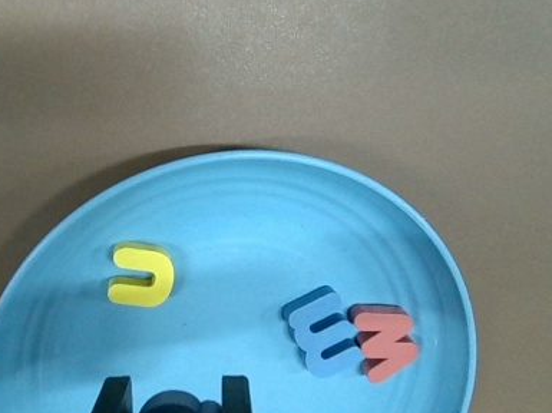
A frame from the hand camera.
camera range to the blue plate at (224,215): 22 cm
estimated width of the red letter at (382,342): 2 cm
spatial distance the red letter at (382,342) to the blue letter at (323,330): 3 cm
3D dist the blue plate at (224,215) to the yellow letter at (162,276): 3 cm
